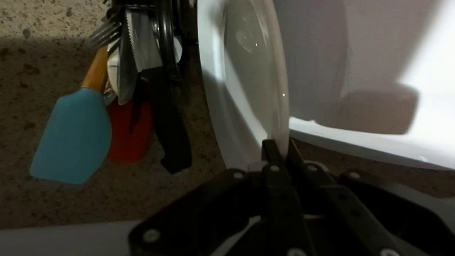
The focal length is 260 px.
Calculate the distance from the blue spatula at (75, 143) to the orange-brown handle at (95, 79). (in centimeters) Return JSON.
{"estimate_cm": 7.4}
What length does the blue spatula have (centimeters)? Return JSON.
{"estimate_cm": 13.1}
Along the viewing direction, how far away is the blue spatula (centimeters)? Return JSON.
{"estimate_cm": 25.1}
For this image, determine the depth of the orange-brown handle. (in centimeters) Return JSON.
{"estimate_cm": 28.2}
